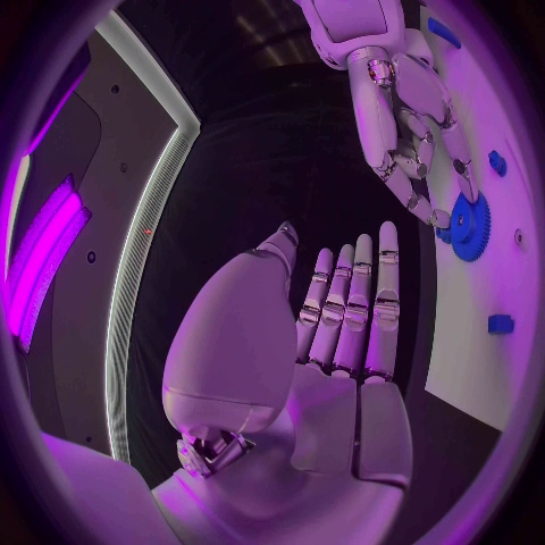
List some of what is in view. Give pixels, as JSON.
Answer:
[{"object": "gear", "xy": [466, 227]}]

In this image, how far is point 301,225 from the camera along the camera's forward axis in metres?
0.611

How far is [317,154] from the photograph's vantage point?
0.687m

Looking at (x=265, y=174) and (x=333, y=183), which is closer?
(x=333, y=183)

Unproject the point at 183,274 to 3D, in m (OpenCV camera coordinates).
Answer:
(-0.512, 0.010, 0.771)

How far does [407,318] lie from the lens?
0.403 metres

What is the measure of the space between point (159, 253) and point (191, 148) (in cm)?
95.3

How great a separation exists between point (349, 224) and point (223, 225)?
1.951 ft

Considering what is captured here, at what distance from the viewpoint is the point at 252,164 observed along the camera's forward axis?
825 mm

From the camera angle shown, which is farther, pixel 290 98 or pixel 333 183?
pixel 290 98

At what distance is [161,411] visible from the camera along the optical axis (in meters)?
0.590

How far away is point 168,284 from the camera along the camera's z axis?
79.7 cm

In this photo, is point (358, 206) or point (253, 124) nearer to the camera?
point (358, 206)

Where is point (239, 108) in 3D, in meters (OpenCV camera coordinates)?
(-0.341, -1.216, 1.115)

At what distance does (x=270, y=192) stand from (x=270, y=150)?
0.918 ft

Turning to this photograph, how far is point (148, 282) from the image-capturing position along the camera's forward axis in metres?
0.888

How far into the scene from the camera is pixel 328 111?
2.473 ft

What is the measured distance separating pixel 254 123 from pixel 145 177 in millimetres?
956
